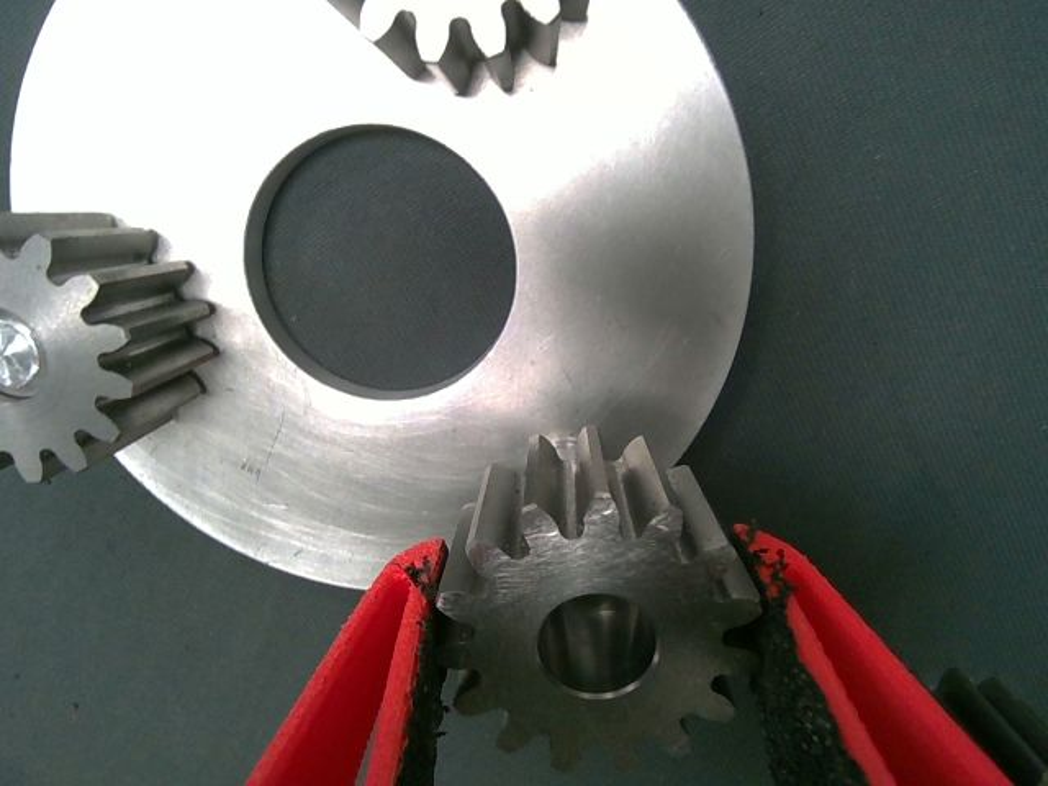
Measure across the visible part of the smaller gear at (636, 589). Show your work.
Real size ≈ 3.9 cm
Edges: (451, 623), (746, 570)
Apparent size = √((746 - 451)² + (623 - 570)²) = 300 px
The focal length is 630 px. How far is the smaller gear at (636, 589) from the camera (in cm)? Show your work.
Depth = focal length · real size / apparent size = 630 · 3.9 / 300 = 8.2 cm
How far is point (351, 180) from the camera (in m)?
0.12
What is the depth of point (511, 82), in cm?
10.5
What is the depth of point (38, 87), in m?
0.11
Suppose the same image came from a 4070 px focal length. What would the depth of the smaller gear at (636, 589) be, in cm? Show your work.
Depth = focal length · real size / apparent size = 4070 · 3.9 / 300 = 52.9 cm
